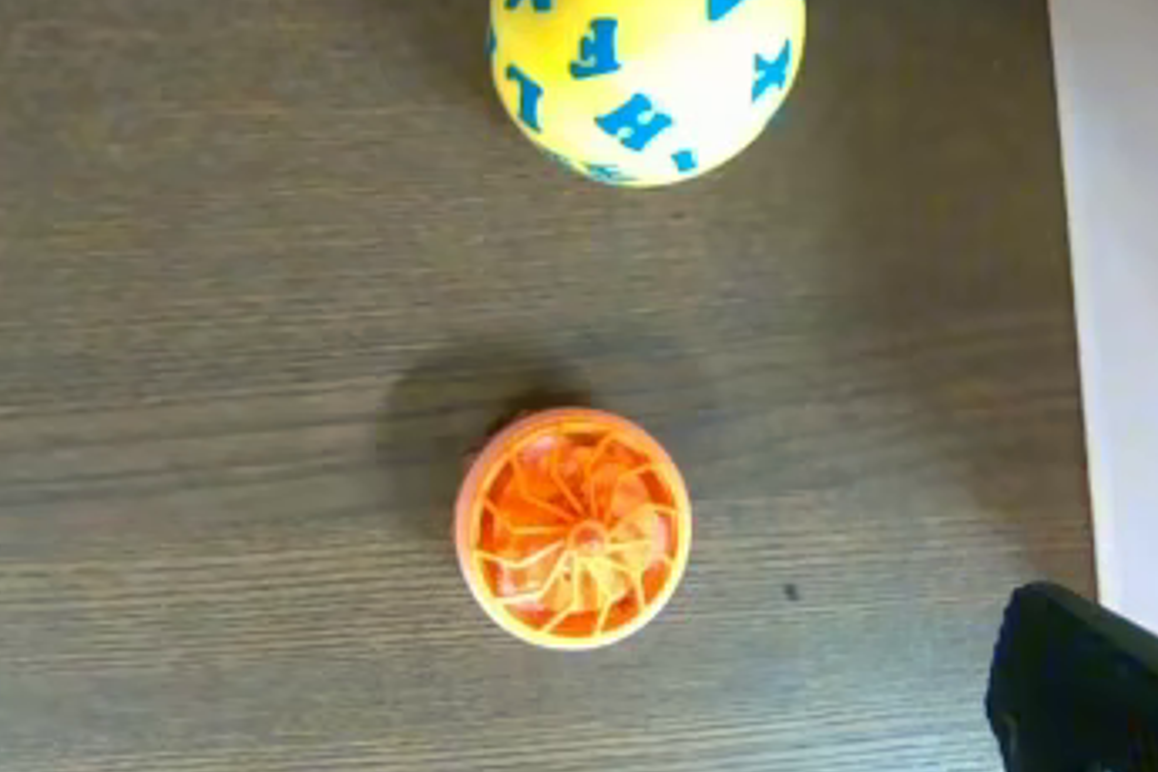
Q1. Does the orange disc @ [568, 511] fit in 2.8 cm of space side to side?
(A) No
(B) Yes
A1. (A)

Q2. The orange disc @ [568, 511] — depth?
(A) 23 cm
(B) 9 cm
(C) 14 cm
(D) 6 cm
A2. (A)

